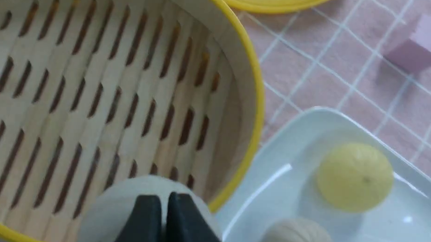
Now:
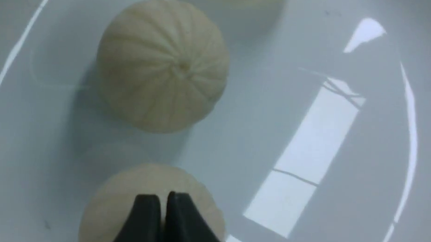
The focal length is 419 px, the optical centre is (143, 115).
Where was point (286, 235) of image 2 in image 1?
out of view
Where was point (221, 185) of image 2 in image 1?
out of view
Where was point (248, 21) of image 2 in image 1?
[342, 226]
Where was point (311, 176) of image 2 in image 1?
out of view
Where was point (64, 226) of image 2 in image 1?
out of view
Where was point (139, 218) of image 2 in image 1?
on the gripper
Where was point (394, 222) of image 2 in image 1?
out of view
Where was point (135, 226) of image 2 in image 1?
on the gripper
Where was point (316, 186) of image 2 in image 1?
out of view
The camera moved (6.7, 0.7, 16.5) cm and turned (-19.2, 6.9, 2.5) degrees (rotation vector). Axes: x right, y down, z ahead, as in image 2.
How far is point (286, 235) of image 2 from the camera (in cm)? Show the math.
In image 1: out of view, so can't triangulate
Depth by eye ≈ 19.8 cm
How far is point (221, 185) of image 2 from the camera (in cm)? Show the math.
In image 1: out of view, so can't triangulate
Depth by eye ≈ 19.0 cm
